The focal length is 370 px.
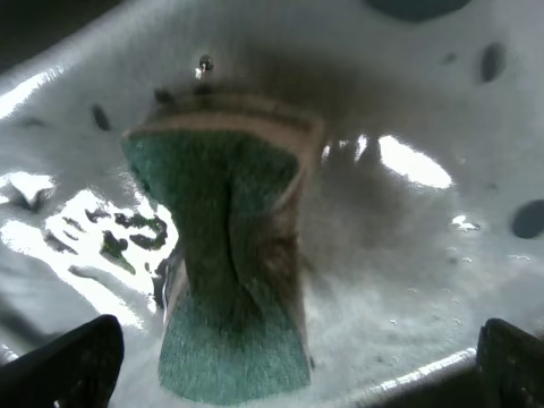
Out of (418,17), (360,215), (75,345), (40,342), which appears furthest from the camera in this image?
(40,342)

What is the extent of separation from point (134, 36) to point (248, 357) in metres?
0.100

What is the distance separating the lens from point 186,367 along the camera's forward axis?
0.383 feet

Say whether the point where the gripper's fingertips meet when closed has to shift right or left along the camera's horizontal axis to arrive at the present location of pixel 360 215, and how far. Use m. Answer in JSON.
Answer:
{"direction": "right", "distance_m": 0.024}

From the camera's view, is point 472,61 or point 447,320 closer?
point 472,61

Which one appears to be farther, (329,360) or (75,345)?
(329,360)

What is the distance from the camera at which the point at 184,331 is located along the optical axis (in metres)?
0.113

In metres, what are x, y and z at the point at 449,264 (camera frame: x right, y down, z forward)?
(0.066, 0.023, 0.132)

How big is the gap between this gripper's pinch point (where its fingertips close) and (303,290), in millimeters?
42

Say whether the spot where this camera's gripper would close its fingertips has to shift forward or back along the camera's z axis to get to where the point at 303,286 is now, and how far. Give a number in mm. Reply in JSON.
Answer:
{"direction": "forward", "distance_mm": 41}

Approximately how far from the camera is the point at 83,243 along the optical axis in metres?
0.131

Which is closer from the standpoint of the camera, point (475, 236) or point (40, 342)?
point (475, 236)

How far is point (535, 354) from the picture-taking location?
0.069m

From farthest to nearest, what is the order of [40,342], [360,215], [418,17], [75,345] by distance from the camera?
1. [40,342]
2. [360,215]
3. [418,17]
4. [75,345]

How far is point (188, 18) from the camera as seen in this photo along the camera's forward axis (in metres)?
0.103

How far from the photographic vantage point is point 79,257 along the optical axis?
0.133m

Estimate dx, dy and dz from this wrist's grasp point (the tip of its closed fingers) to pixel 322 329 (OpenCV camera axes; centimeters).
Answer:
(1.3, 1.5, 4.9)

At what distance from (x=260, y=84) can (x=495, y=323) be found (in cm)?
9.0

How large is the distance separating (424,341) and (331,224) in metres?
0.068

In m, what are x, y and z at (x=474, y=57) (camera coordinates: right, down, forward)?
(0.060, -0.044, 0.105)

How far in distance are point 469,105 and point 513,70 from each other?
16 mm

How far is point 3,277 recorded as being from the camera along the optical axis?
0.450ft

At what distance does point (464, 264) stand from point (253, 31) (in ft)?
0.356

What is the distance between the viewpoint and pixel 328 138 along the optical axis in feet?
0.377

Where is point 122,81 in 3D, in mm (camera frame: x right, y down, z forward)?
(-43, -36, 110)

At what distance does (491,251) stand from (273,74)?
0.328 feet

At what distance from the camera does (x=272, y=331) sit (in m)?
0.115
